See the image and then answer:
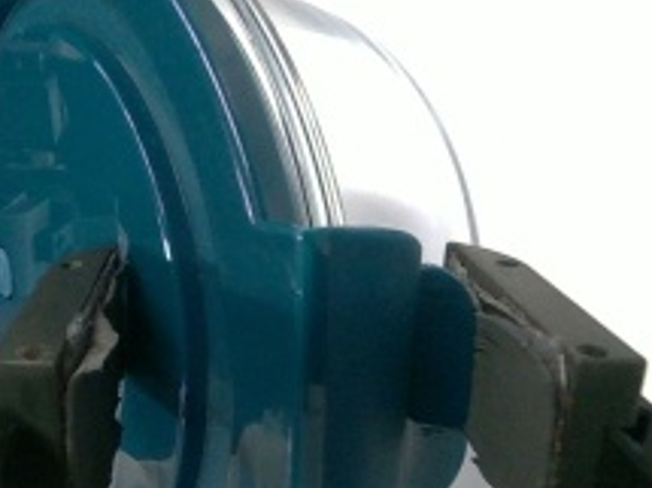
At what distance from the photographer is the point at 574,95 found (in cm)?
18.0

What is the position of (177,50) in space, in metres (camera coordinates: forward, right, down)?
(0.082, -0.019, -0.025)

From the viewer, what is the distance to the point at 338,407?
0.07m

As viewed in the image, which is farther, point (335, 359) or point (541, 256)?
point (541, 256)

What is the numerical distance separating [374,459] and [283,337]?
19mm

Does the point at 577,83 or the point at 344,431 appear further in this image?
the point at 577,83

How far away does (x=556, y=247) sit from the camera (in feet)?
0.55

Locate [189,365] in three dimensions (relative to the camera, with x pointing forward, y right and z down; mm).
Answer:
(84, -18, 16)

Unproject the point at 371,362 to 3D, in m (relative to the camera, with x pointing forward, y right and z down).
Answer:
(0.076, 0.005, 0.013)

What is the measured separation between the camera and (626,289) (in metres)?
0.15

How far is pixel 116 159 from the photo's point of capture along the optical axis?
0.09 meters

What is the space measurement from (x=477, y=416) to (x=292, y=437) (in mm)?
26

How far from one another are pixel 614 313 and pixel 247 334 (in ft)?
0.35

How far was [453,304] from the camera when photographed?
0.285ft

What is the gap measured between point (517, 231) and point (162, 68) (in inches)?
4.55

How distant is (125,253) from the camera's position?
0.09 metres

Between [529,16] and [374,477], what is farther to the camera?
[529,16]

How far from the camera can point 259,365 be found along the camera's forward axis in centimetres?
7.6

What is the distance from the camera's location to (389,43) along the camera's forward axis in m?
0.23

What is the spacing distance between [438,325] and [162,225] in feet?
0.12
